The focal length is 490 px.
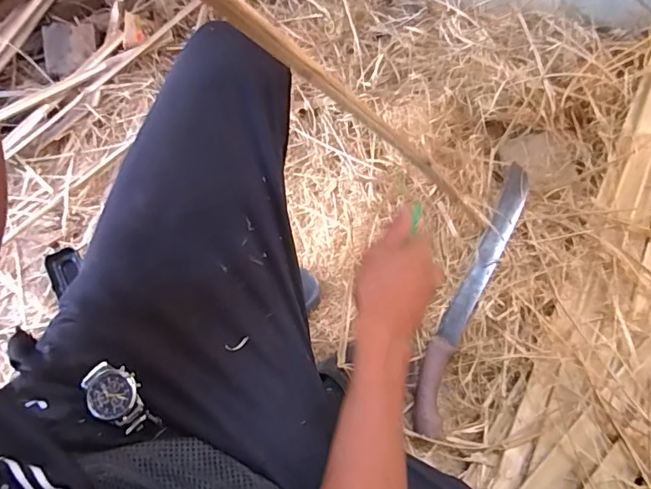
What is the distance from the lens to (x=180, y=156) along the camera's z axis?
410mm

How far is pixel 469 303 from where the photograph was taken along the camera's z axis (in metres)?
0.701

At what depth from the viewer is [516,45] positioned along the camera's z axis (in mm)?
791

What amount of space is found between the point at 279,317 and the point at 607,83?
643 millimetres

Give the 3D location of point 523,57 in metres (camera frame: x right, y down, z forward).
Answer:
(0.314, -0.297, 0.775)

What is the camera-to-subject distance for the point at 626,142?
27.43 inches

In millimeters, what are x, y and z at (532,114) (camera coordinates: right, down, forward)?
(329, -207, 776)

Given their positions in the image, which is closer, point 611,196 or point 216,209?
point 216,209

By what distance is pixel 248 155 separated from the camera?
413 mm

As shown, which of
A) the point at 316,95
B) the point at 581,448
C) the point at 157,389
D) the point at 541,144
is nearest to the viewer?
the point at 157,389

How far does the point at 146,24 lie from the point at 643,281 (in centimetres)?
97.2

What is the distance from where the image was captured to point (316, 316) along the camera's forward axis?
29.00 inches

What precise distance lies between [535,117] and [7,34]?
995 millimetres

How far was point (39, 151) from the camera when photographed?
2.955 feet

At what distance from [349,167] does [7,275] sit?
594 millimetres

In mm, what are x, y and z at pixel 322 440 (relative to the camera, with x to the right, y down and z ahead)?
(-2, 151, 377)

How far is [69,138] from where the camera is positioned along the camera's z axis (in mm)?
915

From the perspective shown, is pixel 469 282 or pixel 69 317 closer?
pixel 69 317

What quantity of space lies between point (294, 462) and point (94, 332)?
19.2 centimetres

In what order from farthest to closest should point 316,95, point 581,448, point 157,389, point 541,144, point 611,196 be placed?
point 316,95 > point 541,144 > point 611,196 > point 581,448 > point 157,389

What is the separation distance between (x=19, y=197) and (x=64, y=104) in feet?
0.629

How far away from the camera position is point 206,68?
1.366 ft

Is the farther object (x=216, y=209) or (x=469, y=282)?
(x=469, y=282)
